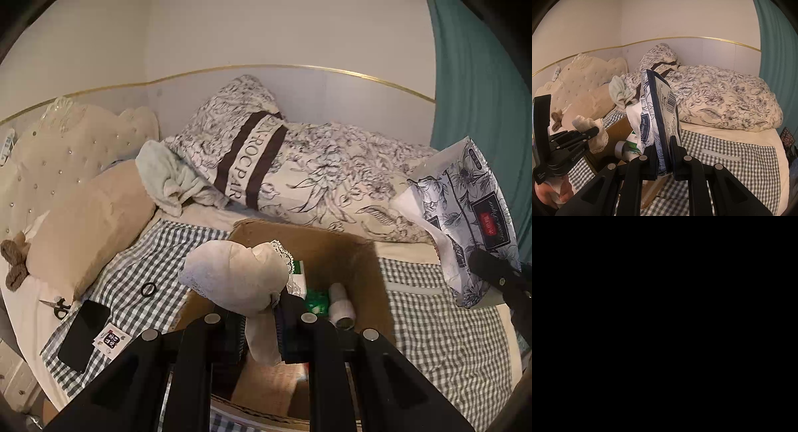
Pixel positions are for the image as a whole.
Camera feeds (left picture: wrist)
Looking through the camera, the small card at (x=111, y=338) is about 0.260 metres away.
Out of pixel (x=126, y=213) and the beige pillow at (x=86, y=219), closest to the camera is the beige pillow at (x=86, y=219).
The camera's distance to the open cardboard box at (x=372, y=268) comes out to 0.270 metres.
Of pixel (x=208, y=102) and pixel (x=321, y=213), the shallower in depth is pixel (x=321, y=213).
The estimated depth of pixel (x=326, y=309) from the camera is 0.327 metres.
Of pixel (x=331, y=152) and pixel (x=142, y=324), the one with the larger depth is pixel (x=331, y=152).
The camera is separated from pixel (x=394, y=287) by 0.390 metres.
